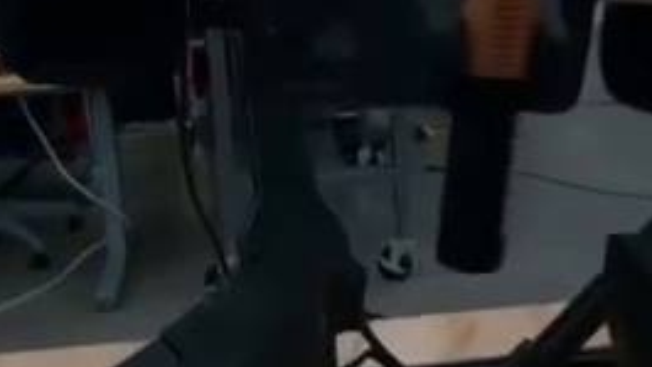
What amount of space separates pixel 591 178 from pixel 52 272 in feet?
7.388

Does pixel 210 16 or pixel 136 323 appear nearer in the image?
pixel 210 16

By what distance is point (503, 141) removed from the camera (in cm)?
11.3

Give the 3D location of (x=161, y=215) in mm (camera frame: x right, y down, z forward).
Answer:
(-676, 128, 3379)

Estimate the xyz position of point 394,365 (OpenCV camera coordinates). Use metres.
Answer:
(0.053, 0.138, 0.615)

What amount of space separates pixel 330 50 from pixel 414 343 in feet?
1.834

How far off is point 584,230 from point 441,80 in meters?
3.028

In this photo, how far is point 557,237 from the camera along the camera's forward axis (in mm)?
2912

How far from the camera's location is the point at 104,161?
2.853m

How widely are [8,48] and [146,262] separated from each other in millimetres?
2848

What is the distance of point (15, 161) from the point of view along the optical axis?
3.070 meters

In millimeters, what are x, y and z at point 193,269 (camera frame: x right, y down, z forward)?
(-464, 301, 2892)

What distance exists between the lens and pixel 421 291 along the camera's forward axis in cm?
258.1

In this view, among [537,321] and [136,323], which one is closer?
[537,321]

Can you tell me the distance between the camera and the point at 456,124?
0.373ft

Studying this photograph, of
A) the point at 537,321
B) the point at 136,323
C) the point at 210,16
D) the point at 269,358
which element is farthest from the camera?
the point at 136,323

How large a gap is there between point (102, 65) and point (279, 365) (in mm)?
129

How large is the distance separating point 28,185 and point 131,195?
421mm

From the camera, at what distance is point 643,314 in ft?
0.296

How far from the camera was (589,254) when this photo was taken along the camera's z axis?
2760mm

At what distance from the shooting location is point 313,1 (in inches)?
6.28

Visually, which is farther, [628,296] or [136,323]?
[136,323]

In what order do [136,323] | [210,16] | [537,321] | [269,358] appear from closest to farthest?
1. [269,358]
2. [210,16]
3. [537,321]
4. [136,323]
